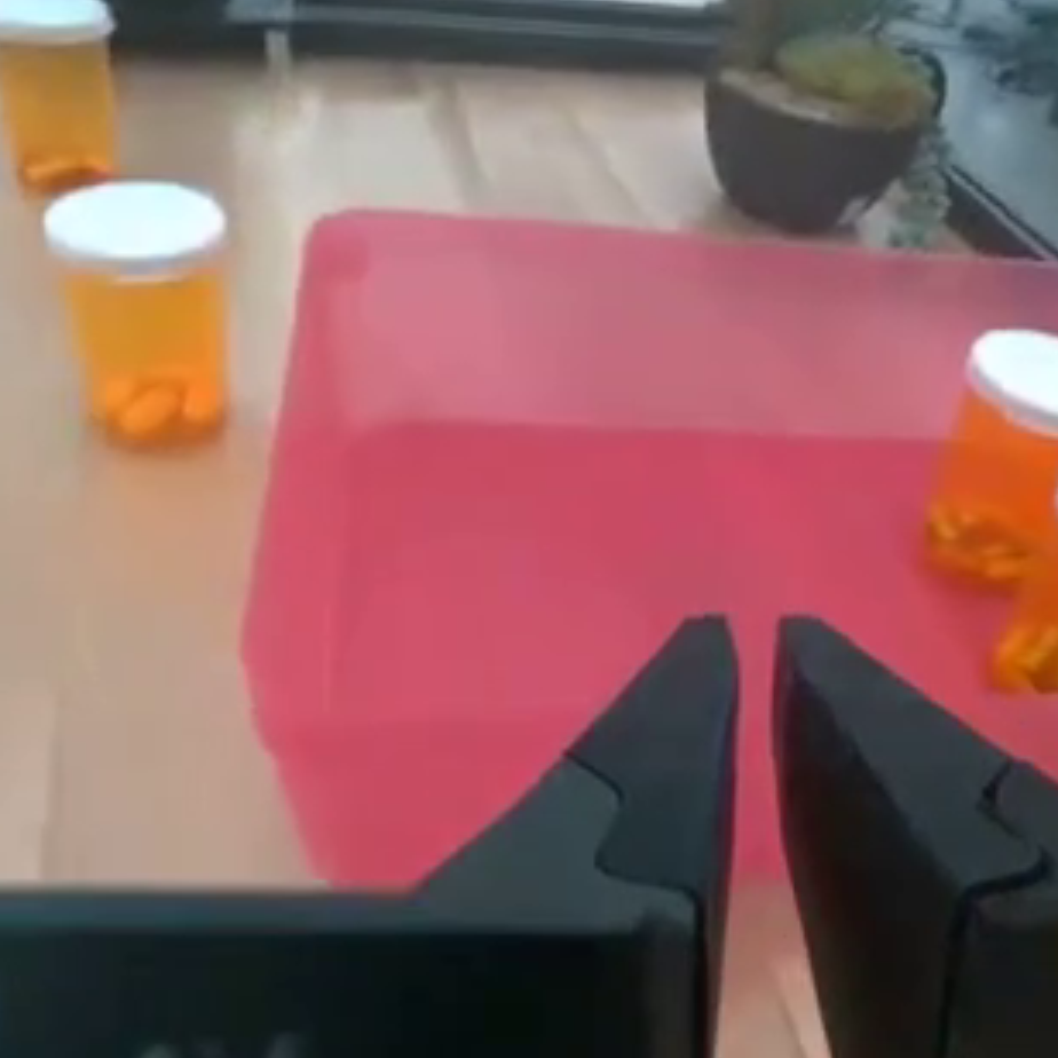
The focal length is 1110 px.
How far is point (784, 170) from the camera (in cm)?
48.2
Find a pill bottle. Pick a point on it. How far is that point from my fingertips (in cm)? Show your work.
Where the fingertips would meet: pixel (749, 692), depth ~ 10.9 cm
Pill bottle: pixel (135, 231), depth ~ 29.0 cm
Ahead = object depth - fingertip depth = 29.0 - 10.9 = 18.1 cm
Right of the fingertips ~ -14.4 cm
Down from the fingertips ~ -9.0 cm
Total distance = sqrt(ahead**2 + right**2 + down**2) = sqrt(18.1**2 + (-14.4)**2 + (-9.0)**2) = 24.8 cm
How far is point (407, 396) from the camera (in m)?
0.34
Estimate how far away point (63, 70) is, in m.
0.40
